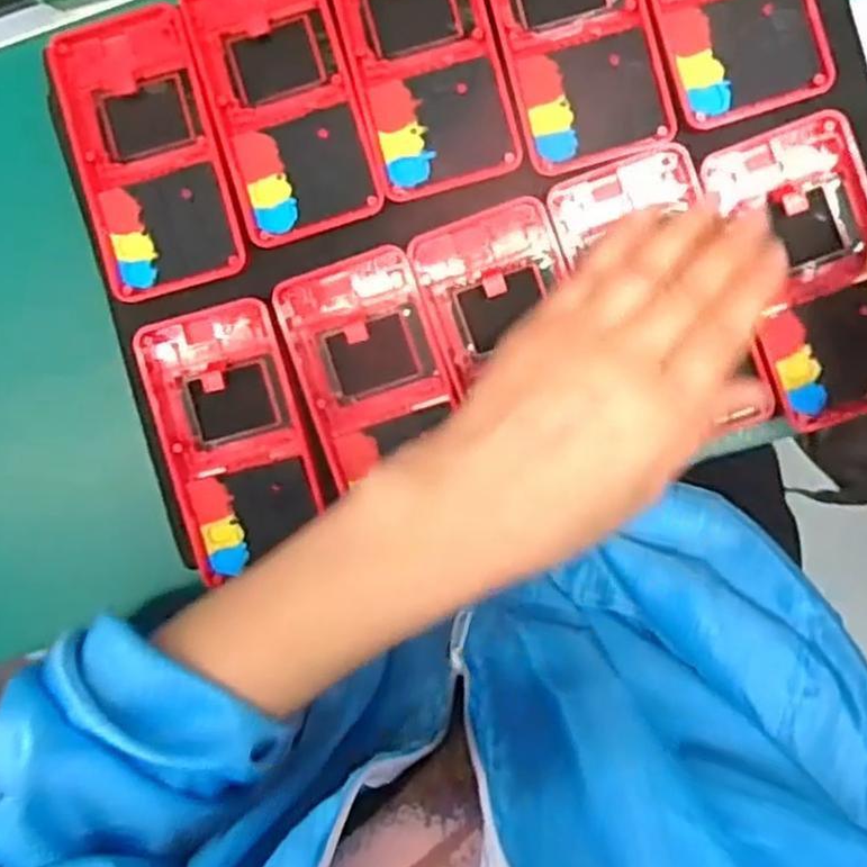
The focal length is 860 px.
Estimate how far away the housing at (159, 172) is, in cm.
37.8
